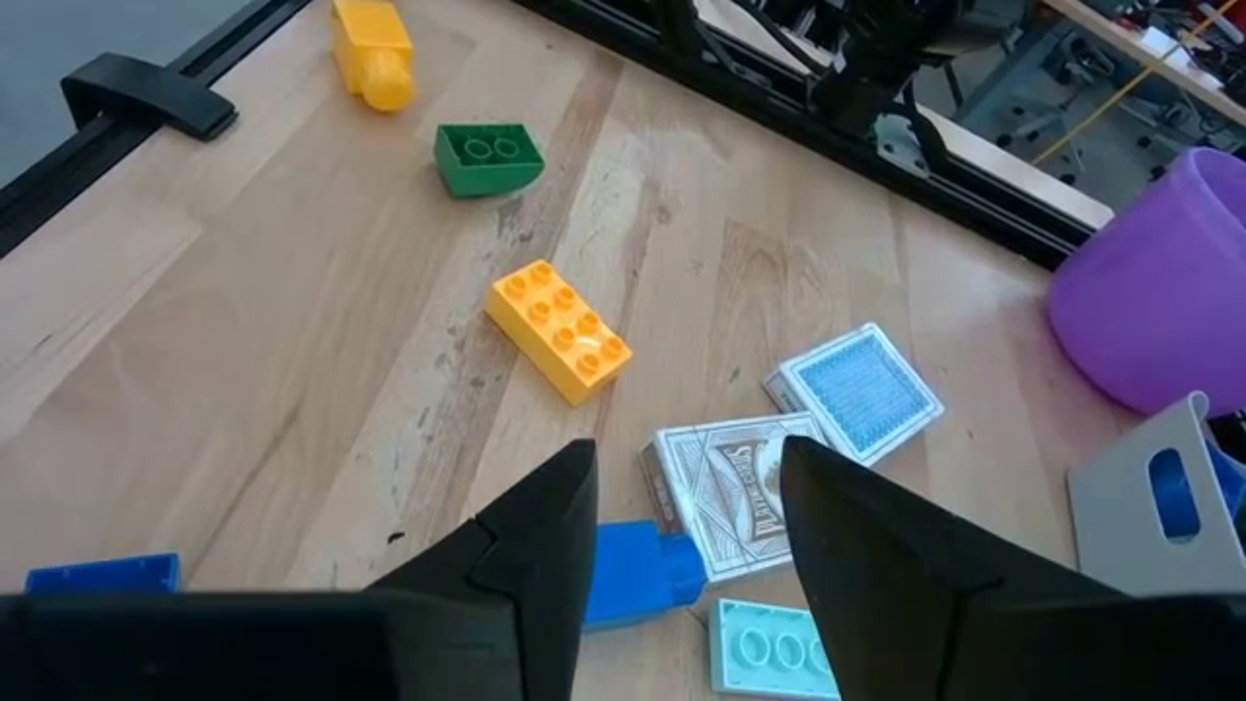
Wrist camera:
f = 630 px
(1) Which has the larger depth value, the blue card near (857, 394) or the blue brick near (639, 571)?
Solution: the blue card
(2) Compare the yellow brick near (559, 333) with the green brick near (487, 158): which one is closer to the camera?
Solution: the yellow brick
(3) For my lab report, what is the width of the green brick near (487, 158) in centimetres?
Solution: 3.7 cm
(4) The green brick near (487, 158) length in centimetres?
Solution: 5.3 cm
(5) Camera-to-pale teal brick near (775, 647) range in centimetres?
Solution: 24.2 cm
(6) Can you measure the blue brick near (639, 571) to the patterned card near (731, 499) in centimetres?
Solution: 6.1 cm
